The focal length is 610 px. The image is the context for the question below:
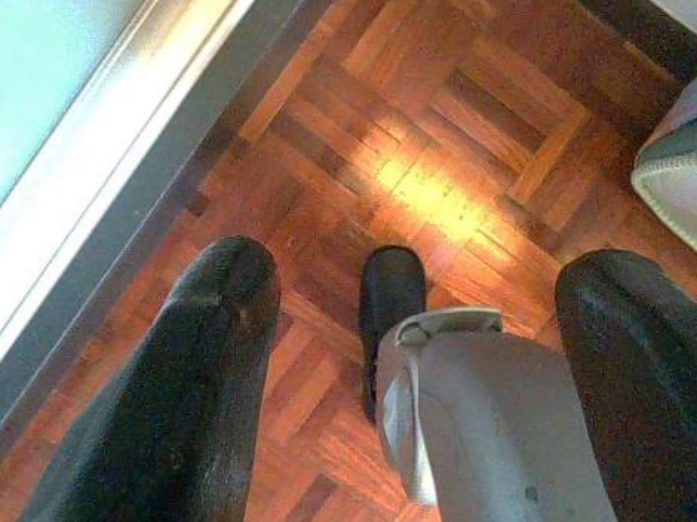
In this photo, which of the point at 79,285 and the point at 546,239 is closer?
the point at 79,285

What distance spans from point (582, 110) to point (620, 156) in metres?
0.066

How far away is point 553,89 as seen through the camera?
630 millimetres

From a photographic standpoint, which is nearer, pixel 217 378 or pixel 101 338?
pixel 217 378

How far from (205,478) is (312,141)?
1.957 feet

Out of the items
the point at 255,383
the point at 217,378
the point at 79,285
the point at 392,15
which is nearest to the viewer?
the point at 217,378

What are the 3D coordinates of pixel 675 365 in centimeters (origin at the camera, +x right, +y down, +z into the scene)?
(3.8, 1.2, 6.8)

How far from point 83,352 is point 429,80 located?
0.468 meters

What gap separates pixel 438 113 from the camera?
25.03 inches

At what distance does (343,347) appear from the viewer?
66.0cm

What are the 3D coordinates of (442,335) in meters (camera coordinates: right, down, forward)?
(0.048, 0.038, 0.307)

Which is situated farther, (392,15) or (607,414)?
(392,15)

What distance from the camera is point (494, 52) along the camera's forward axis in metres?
0.628

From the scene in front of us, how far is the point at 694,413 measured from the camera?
0.063 metres

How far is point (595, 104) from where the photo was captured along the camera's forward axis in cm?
63.2

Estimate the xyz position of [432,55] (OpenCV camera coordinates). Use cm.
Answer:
(8.9, -21.9, 62.9)

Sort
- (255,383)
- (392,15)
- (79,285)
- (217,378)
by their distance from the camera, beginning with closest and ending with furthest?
(217,378) < (255,383) < (79,285) < (392,15)

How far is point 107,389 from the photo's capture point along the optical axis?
67 millimetres

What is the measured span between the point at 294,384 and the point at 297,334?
0.182 ft

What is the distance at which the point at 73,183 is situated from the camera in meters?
0.513

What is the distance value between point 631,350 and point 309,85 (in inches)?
23.58

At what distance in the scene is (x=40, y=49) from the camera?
40.2 centimetres

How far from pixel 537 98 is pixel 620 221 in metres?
0.161
